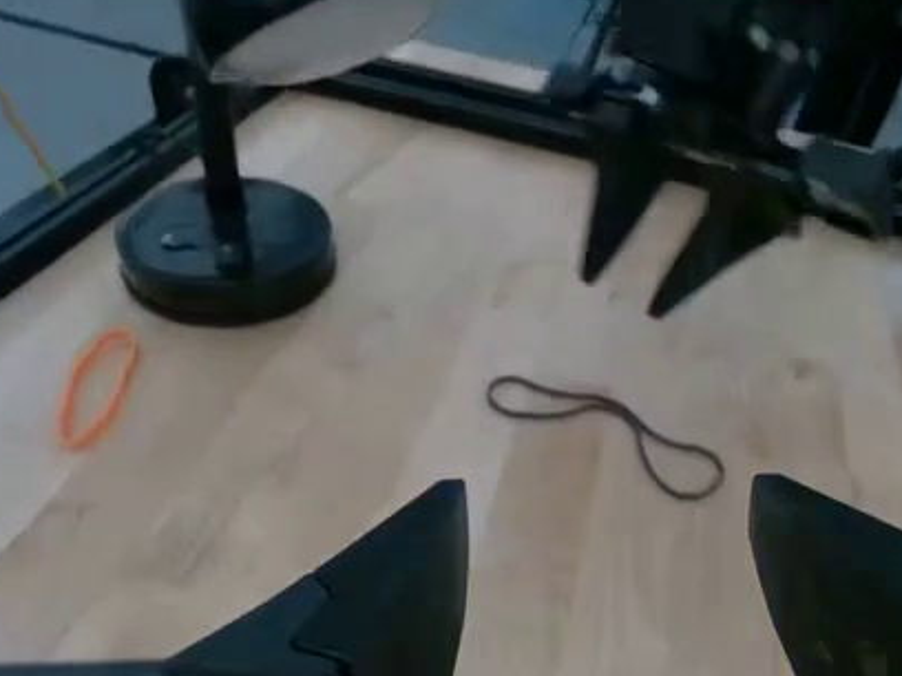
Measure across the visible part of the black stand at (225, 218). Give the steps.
Physical span ≈ 12.4 cm
Edges: (166, 188), (333, 274)
Span in pixels = √((333 − 166)² + (274 − 188)²) = 188 px
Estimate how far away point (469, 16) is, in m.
3.036
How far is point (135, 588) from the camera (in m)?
0.295
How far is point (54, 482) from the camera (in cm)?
32.5
